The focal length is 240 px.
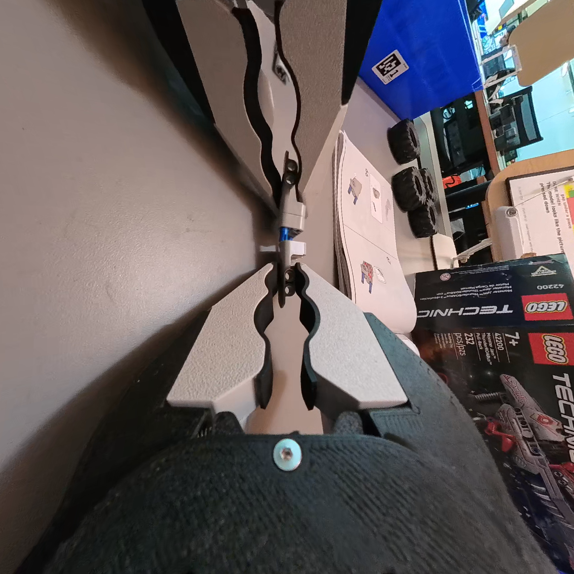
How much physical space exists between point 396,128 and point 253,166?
31.0 centimetres

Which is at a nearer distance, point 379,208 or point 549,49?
point 379,208

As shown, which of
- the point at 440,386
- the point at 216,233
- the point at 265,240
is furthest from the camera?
the point at 265,240

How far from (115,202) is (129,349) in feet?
0.201

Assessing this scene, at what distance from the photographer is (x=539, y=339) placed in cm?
22.1

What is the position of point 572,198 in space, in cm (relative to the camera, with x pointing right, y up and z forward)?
(36.9, 11.5, 31.1)

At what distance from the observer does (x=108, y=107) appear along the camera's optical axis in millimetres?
104

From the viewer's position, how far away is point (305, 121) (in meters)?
0.113

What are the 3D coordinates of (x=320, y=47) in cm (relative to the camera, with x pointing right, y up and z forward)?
(1.3, 9.4, 9.4)

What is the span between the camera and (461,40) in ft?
0.867

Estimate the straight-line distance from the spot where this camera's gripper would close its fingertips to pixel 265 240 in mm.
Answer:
21

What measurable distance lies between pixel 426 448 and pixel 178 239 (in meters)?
0.120

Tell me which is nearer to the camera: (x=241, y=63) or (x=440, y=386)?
(x=440, y=386)

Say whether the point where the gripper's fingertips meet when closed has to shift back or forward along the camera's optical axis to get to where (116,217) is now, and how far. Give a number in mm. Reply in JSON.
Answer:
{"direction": "back", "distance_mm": 52}

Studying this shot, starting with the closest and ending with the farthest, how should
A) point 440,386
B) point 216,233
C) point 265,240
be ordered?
point 440,386
point 216,233
point 265,240

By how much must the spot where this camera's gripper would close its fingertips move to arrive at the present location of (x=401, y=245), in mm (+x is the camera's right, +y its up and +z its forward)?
(152, 41, 167)

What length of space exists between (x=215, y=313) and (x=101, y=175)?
0.074 m

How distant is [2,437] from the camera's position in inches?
2.82

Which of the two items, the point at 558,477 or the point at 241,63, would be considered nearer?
the point at 241,63

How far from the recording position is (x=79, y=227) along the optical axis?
0.091m

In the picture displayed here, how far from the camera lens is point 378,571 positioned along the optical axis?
0.120 feet

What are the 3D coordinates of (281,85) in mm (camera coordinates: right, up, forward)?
(-4, 159, 191)

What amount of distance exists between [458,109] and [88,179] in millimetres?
2085

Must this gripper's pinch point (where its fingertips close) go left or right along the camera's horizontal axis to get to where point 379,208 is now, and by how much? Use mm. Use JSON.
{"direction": "right", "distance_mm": 109}

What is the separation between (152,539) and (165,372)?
38 mm

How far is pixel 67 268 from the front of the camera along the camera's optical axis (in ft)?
0.286

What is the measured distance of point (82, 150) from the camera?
0.095m
